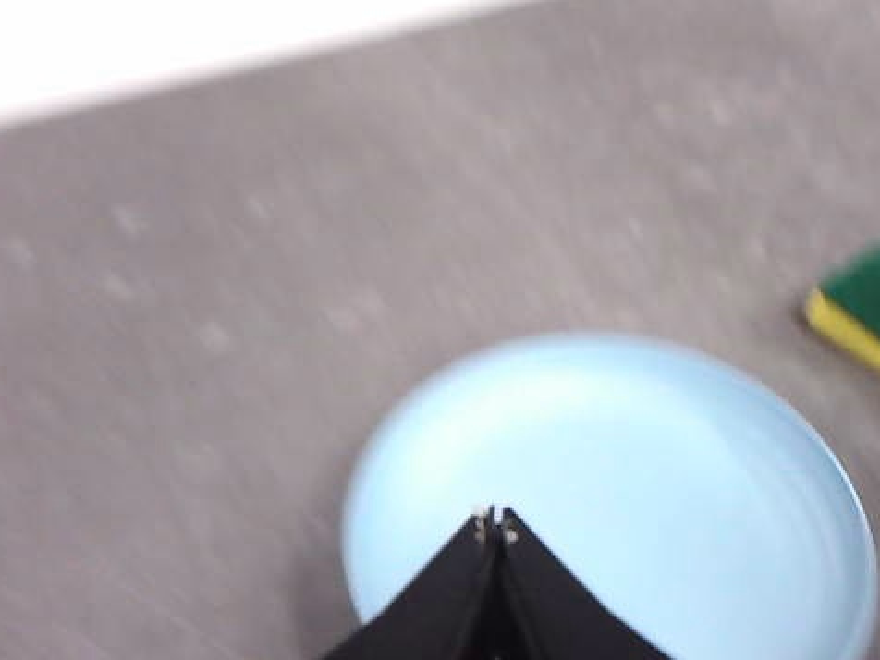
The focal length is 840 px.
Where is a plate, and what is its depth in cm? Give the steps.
Pixel: (733, 555)
Edge pixels: (365, 451), (872, 555)
Apparent span = √((872 − 365)² + (555 − 451)²) = 518 px
True span ≈ 20.9 cm
Depth = focal length × true span ÷ apparent span = 840 × 20.9 ÷ 518 = 33.9 cm
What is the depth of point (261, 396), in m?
0.426
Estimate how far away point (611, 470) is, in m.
0.374
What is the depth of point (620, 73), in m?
0.686
